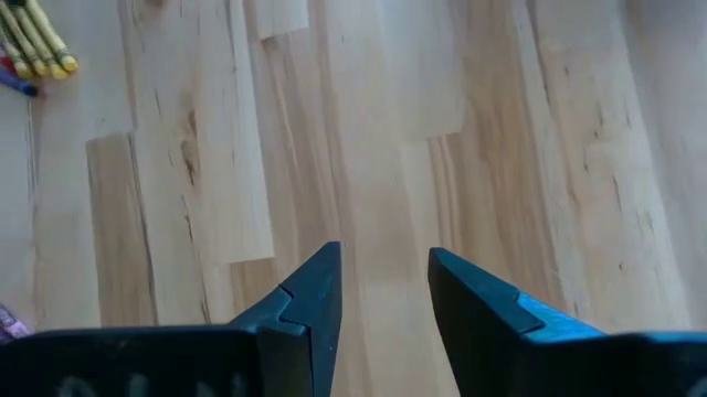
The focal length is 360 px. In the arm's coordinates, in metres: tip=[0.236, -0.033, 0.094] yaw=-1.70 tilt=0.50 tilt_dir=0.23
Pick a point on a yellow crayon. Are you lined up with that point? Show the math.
Yellow crayon: at (70, 64)
Where the gripper would land: (412, 248)
Error right in the picture ≈ -0.242 m
Error up in the picture ≈ 0.130 m
Picture right, in the arm's axes = (cos(yaw), sin(yaw)) = (cos(-1.70), sin(-1.70)) = (-0.129, -0.992)
Picture up, in the arm's axes = (-sin(yaw), cos(yaw)) = (0.992, -0.129)
Move = error right × picture right + error up × picture up = -0.242 × (-0.129, -0.992) + 0.130 × (0.992, -0.129) = (0.160, 0.223) m
New position = tip + move = (0.236, -0.033) + (0.160, 0.223) = (0.396, 0.190) m
Length of the move = √(0.160² + 0.223²) = 0.274 m
Lined up (within 0.02 m)? 0.274 ≥ 0.02, so no
